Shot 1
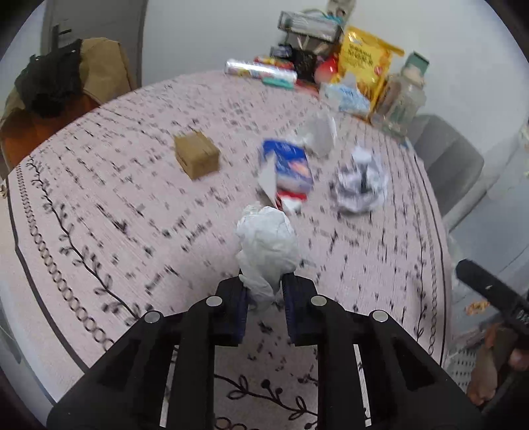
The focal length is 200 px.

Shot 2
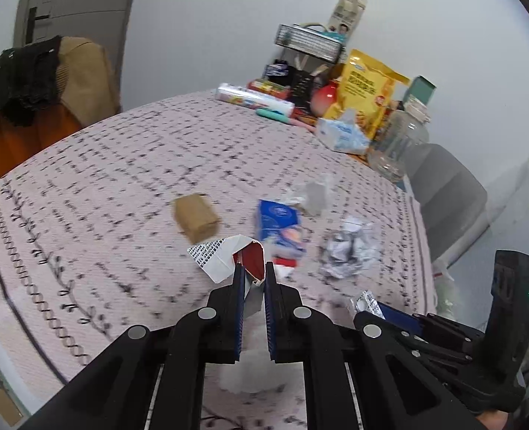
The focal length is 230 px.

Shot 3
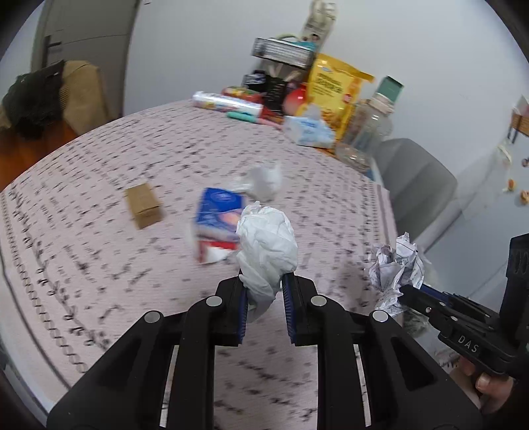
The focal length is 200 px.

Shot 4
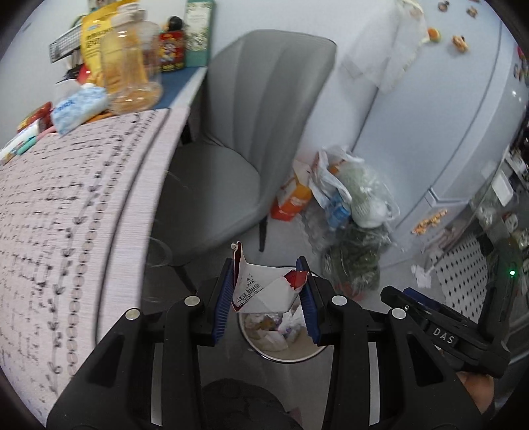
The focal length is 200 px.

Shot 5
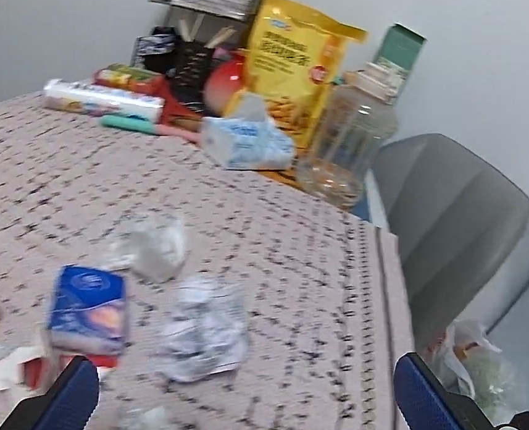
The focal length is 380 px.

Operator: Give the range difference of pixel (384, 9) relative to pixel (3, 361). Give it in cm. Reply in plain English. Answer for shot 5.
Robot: Along the optical axis, pixel (384, 9) is offset behind pixel (3, 361) by 66.8cm.
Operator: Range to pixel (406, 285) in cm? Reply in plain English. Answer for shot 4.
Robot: The depth of pixel (406, 285) is 94.0cm.
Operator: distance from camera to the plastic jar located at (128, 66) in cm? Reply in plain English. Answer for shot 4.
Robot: The plastic jar located at (128, 66) sits 23.0cm from the camera.
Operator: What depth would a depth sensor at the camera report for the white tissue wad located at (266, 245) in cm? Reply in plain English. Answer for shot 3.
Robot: By my estimate, the white tissue wad located at (266, 245) is 9.9cm from the camera.
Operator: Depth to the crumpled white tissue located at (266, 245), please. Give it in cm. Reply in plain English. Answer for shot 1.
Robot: The range from the camera to the crumpled white tissue located at (266, 245) is 10.0cm.
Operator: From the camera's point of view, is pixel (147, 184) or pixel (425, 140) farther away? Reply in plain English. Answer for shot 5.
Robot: Of pixel (425, 140) and pixel (147, 184), the one sitting further away is pixel (425, 140).
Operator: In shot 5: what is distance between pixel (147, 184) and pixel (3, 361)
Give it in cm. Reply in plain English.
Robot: From pixel (147, 184) to pixel (3, 361) it is 29.3cm.
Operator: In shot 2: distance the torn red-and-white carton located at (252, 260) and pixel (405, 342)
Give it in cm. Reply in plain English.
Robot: The direct distance between the torn red-and-white carton located at (252, 260) and pixel (405, 342) works out to 11.3cm.
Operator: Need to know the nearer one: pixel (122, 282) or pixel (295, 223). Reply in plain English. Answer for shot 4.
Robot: Comparing pixel (122, 282) with pixel (295, 223), the nearer to the camera is pixel (122, 282).
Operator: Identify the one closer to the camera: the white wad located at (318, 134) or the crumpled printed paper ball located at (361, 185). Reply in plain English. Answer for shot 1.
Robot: Between the white wad located at (318, 134) and the crumpled printed paper ball located at (361, 185), the one that comes first in depth is the crumpled printed paper ball.
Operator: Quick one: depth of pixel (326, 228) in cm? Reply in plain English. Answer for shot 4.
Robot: Measured from the camera, pixel (326, 228) is 88.3cm away.
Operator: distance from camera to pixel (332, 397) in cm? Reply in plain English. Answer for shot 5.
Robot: Pixel (332, 397) has a depth from the camera of 28.2cm.
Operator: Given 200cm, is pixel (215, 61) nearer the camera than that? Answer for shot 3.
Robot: yes
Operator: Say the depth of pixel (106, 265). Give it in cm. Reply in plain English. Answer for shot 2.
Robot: Along the camera's viewing axis, pixel (106, 265) is 17.4cm out.
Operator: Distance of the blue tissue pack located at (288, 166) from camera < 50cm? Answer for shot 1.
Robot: yes
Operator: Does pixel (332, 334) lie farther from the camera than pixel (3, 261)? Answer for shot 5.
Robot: yes
